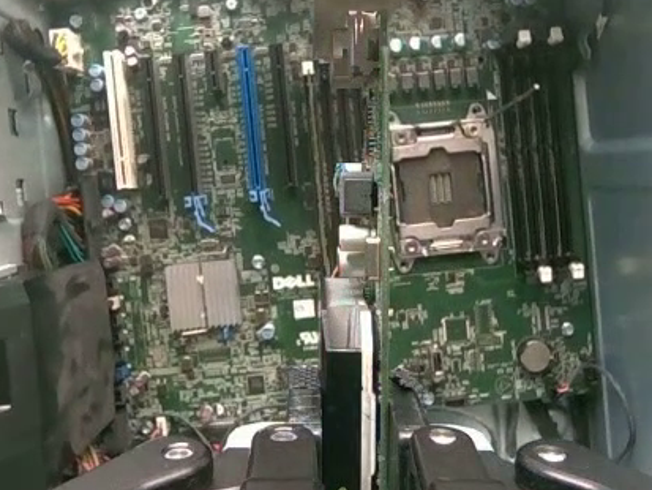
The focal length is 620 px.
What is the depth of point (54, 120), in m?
0.39
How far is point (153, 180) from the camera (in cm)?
39.6
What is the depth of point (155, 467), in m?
0.09
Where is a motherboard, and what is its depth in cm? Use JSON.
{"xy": [209, 120], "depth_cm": 39.7}
